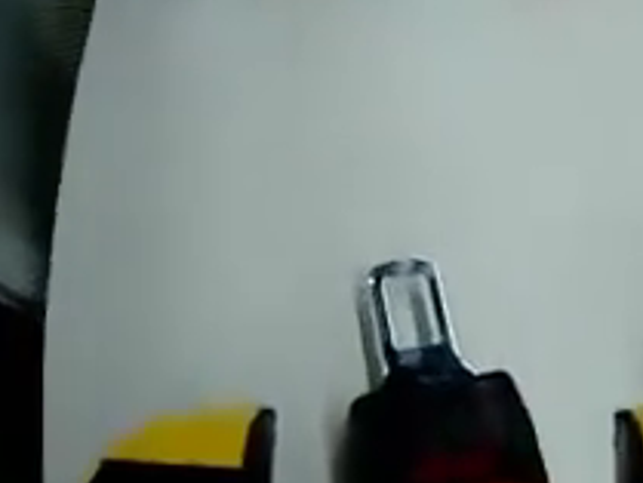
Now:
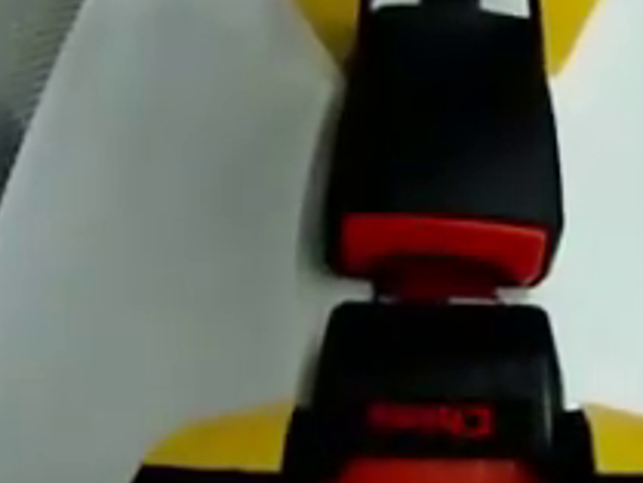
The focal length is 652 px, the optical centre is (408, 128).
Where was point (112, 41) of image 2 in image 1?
out of view
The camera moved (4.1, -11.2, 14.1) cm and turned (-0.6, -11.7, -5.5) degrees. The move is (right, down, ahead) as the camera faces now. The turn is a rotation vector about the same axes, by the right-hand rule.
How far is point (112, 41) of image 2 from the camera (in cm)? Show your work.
In image 1: out of view, so can't triangulate
Depth: about 20.2 cm
